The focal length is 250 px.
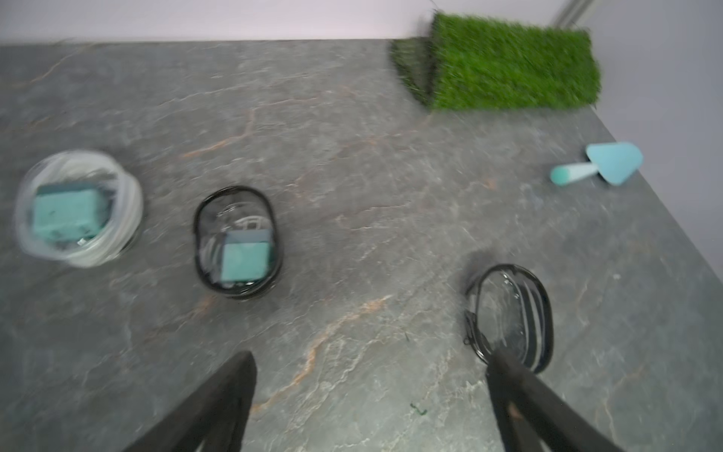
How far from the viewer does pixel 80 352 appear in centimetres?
21.6

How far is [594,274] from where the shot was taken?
0.342m

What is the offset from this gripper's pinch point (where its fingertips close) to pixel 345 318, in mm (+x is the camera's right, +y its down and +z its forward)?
(-19, 42, 169)

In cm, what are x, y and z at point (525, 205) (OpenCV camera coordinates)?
(23.2, -2.3, 36.7)

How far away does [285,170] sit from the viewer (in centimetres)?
31.9

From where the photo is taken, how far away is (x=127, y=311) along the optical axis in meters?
0.233

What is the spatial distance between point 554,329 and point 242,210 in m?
0.379

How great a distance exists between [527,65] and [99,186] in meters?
0.613

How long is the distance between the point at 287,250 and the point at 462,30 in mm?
438

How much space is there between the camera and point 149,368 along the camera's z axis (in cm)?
22.0

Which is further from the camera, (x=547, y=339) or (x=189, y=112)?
(x=189, y=112)

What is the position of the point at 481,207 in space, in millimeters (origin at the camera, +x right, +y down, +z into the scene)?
(161, -20, 351)

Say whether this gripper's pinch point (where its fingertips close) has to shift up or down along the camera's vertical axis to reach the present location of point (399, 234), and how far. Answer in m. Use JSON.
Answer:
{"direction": "up", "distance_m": 0.037}

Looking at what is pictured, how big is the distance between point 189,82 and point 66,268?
247 millimetres

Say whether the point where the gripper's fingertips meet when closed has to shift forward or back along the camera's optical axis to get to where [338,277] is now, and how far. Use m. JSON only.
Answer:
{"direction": "forward", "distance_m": 0.184}

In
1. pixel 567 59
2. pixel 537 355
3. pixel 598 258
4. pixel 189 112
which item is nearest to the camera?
pixel 537 355

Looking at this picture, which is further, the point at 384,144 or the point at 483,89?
the point at 483,89

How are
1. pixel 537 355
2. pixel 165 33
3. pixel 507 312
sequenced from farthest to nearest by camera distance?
pixel 165 33
pixel 507 312
pixel 537 355

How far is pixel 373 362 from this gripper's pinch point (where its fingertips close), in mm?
177

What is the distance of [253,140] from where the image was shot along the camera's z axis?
1.076ft

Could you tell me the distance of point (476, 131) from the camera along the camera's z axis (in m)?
0.409

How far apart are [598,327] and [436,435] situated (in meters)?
0.243

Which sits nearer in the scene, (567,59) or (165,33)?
(165,33)

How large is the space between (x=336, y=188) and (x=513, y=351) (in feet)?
0.884

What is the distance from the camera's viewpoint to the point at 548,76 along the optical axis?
1.444 ft

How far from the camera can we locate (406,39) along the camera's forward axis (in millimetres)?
447

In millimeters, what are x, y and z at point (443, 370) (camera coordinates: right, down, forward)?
(82, 143, 262)
